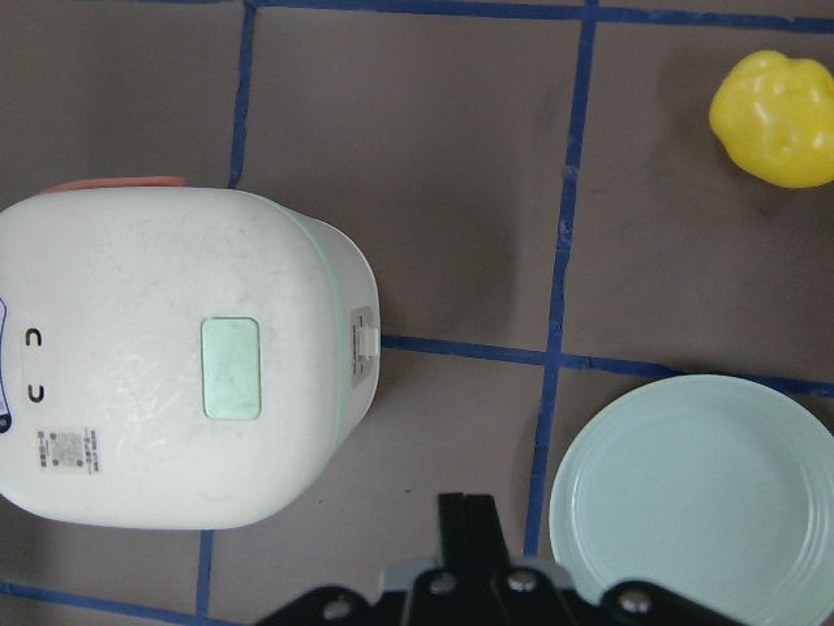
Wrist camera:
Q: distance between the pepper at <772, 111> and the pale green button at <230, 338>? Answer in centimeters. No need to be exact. 34 centimeters
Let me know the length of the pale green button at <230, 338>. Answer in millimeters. Roughly 44 millimeters at its longest.
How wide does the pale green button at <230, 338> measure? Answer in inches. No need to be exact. Probably around 1 inch.
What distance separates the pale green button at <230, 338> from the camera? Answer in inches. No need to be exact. Around 10 inches.
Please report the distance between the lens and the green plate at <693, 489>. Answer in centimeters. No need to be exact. Roughly 42 centimeters from the viewpoint.
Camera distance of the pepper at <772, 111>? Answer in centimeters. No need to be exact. I'd say 36 centimeters.
